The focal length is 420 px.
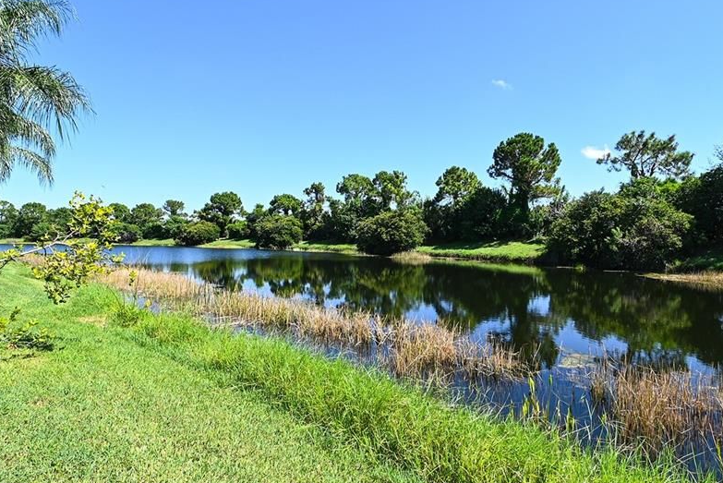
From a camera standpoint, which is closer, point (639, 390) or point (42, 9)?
point (639, 390)

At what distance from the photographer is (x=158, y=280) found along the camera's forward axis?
21.3 metres

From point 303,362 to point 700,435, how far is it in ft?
21.6

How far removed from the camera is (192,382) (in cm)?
674

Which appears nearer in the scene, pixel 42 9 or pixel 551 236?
pixel 42 9

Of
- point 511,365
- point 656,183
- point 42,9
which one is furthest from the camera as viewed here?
point 656,183

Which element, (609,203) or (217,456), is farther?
(609,203)

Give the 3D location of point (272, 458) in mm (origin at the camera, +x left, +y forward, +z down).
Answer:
(910, 4418, 2266)

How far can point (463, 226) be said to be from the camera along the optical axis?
64.7 meters

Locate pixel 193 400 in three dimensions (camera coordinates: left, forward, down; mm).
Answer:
(2314, 5967, 2210)

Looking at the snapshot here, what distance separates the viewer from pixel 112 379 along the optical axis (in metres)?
6.57

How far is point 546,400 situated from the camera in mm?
8077

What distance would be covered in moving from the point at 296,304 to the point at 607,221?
36692 millimetres

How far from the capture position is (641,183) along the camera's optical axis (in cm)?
4434

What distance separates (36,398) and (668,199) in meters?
52.1

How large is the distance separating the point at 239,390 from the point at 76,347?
3.72 metres

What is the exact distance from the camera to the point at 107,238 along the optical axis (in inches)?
279

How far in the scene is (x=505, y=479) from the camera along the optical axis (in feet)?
13.2

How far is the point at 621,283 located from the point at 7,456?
32415 millimetres

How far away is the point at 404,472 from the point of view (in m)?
4.32

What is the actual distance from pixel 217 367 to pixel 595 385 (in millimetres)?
7367

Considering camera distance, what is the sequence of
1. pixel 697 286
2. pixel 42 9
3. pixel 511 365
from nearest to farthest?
pixel 511 365 → pixel 42 9 → pixel 697 286

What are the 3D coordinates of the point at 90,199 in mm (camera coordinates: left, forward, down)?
(4368, 7111, -688)
